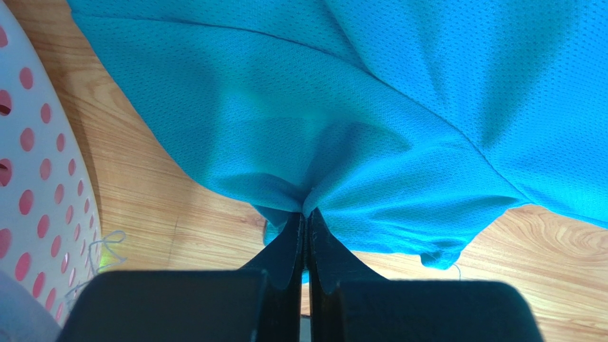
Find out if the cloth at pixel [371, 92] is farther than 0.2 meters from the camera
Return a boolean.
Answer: False
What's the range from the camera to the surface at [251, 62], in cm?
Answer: 9.7 centimeters.
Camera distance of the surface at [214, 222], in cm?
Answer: 15.9 centimeters.
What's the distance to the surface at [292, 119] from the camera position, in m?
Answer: 0.114 meters.
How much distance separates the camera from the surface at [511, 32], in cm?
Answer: 9.1 centimeters.
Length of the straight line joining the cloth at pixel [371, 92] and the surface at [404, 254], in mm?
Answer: 112 millimeters.
